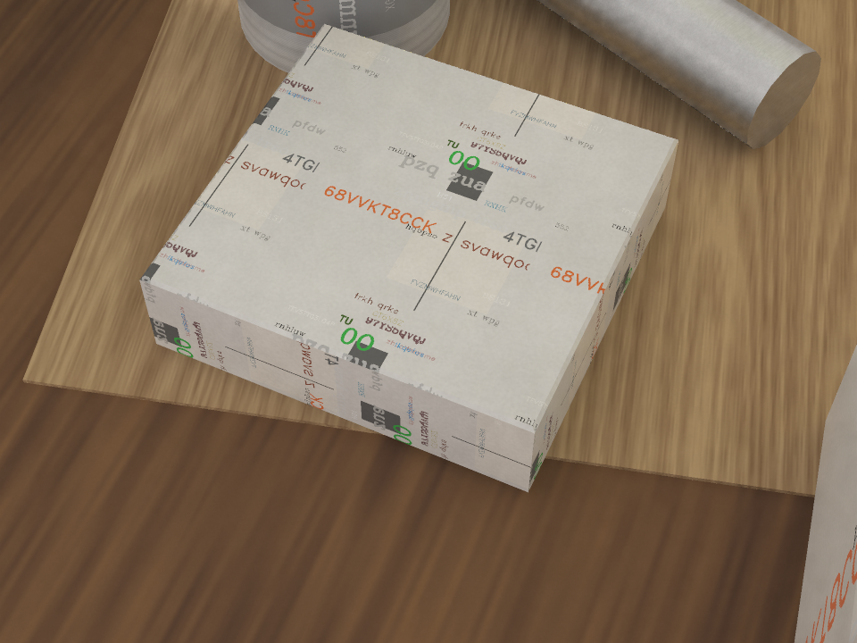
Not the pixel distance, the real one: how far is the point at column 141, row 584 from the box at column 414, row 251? 0.088 m.
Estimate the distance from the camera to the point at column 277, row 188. 0.322 m.
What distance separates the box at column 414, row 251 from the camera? 0.312 m.
